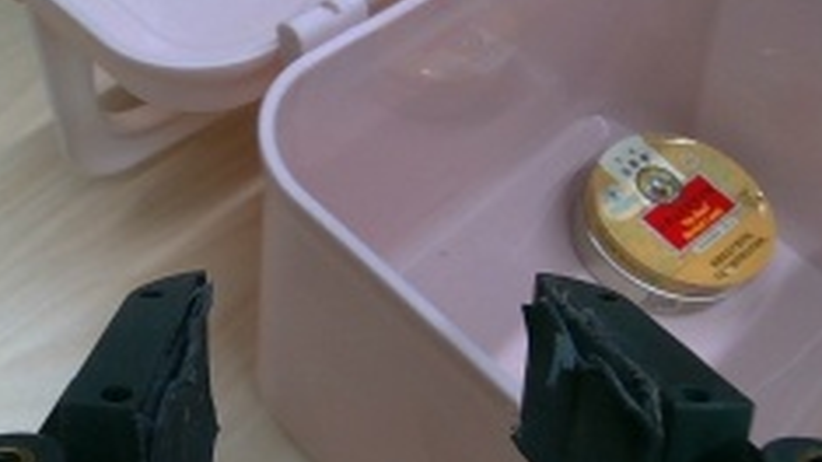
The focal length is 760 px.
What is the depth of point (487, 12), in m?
0.197
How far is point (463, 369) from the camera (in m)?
0.133
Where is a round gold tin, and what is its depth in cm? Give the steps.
Pixel: (676, 225)
Edges: (590, 183), (762, 269)
Size in the image = √((762 - 590)² + (269 - 183)²) = 192 px
True size ≈ 6.7 cm
Depth = focal length × true size / size in the image = 760 × 6.7 / 192 = 26.5 cm
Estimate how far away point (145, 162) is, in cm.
29.9
